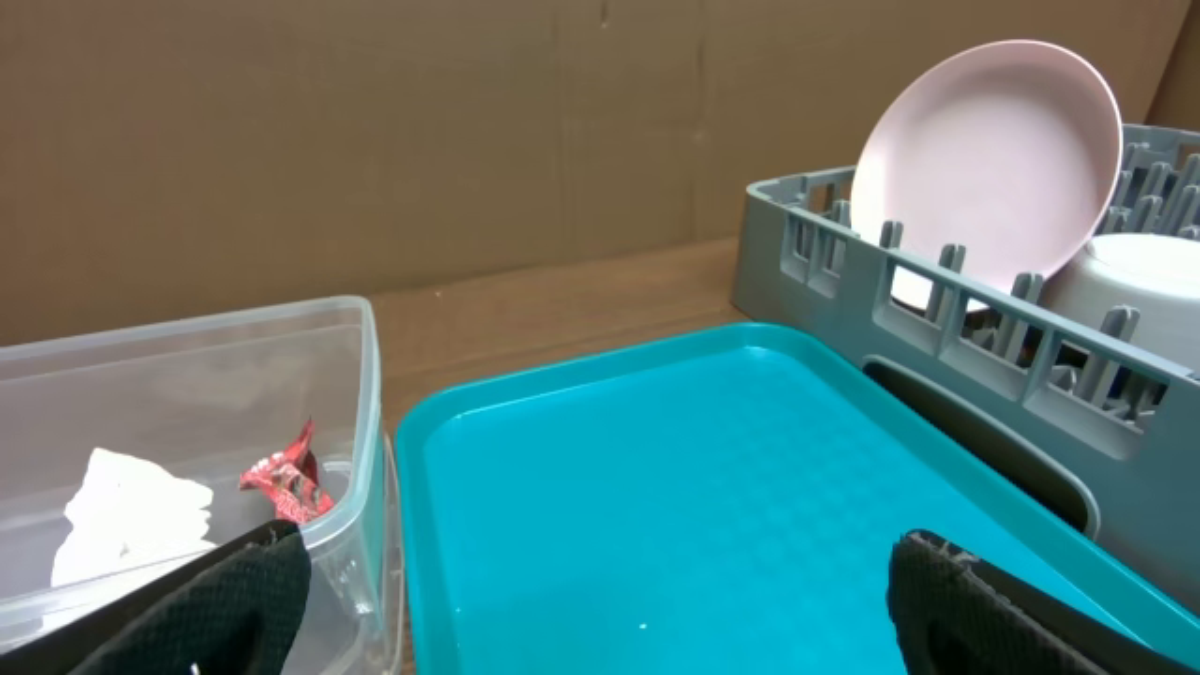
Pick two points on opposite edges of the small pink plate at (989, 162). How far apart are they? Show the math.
Real size ~ 16.7 cm
Edge pixels: (886, 114), (1111, 198)
Size in pixels = sqrt((1111 - 886)**2 + (198 - 114)**2) = 240 px
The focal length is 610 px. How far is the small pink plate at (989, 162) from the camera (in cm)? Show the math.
Depth = focal length * real size / size in pixels = 610 * 16.7 / 240 = 42.4 cm
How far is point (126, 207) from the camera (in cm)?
49.7
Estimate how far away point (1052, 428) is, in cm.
29.7
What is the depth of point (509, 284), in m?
0.59
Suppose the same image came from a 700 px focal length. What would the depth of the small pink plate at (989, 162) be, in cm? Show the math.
Depth = focal length * real size / size in pixels = 700 * 16.7 / 240 = 48.7 cm
